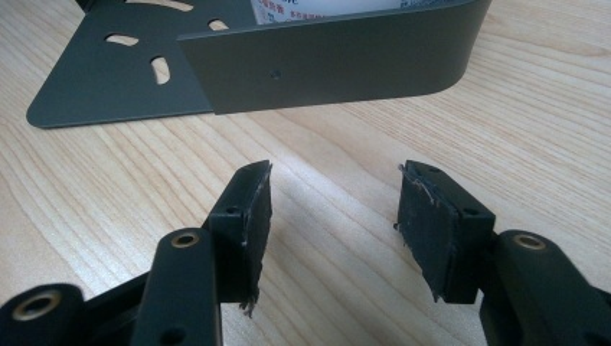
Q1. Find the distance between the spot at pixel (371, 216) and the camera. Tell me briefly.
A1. The spot at pixel (371, 216) is at a depth of 0.113 metres.

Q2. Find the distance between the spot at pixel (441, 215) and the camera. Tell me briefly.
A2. The spot at pixel (441, 215) is at a depth of 0.070 metres.

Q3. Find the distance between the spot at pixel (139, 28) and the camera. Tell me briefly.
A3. The spot at pixel (139, 28) is at a depth of 0.191 metres.

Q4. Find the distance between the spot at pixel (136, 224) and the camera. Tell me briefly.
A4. The spot at pixel (136, 224) is at a depth of 0.122 metres.

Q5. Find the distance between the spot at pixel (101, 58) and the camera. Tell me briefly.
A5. The spot at pixel (101, 58) is at a depth of 0.179 metres.

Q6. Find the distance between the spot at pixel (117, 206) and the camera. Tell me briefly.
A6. The spot at pixel (117, 206) is at a depth of 0.127 metres.

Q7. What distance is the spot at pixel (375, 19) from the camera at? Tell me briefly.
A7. Along the camera's viewing axis, the spot at pixel (375, 19) is 0.107 metres out.

